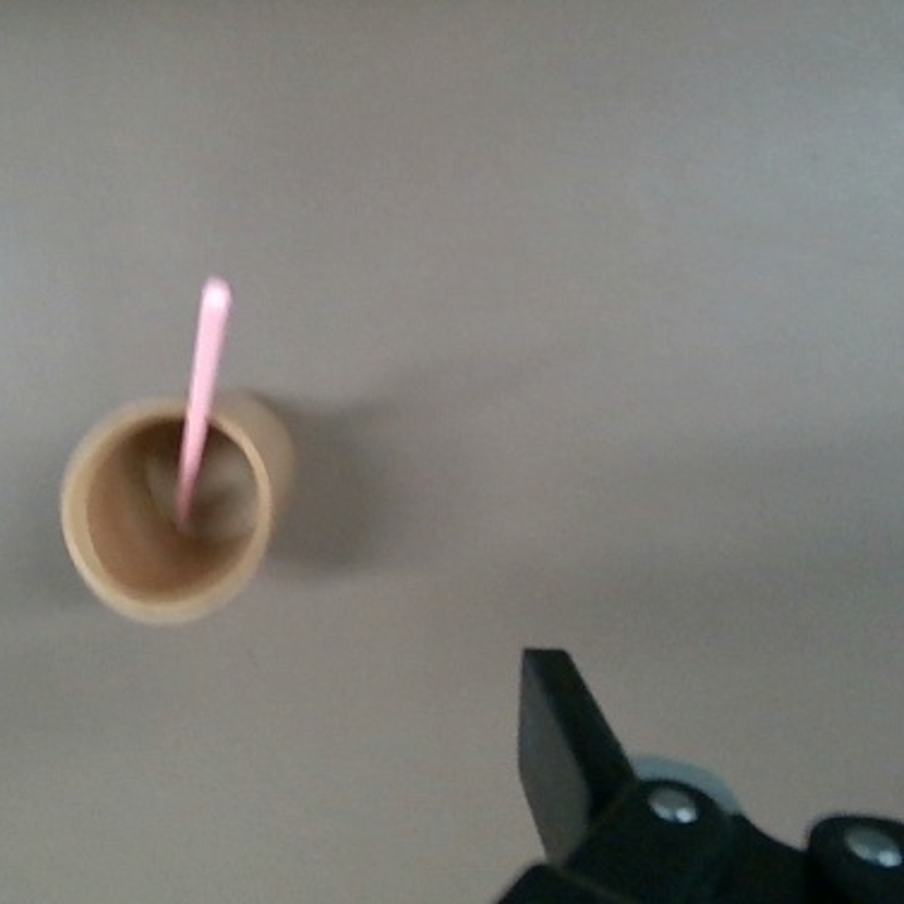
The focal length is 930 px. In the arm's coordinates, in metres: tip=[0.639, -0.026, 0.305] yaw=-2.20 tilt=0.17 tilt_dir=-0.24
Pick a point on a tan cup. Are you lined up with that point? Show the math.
Tan cup: at (161, 574)
Where the gripper would land: (333, 472)
Offset right in the picture ≈ -0.070 m
Offset up in the picture ≈ -0.034 m
Picture right, in the arm's axes = (cos(yaw), sin(yaw)) = (cos(-2.20), sin(-2.20)) = (-0.589, -0.808)
Picture up, in the arm's axes = (-sin(yaw), cos(yaw)) = (0.808, -0.589)
Move = offset right * picture right + offset up * picture up = -0.070 * (-0.589, -0.808) + (-0.034) * (0.808, -0.589) = (0.014, 0.077) m
Target = tip + move = (0.639, -0.026) + (0.014, 0.077) = (0.653, 0.051) m
Length of the move = sqrt(0.014^2 + 0.077^2) = 0.078 m
Lined up (within 0.02 m)? 0.078 >= 0.02, so no
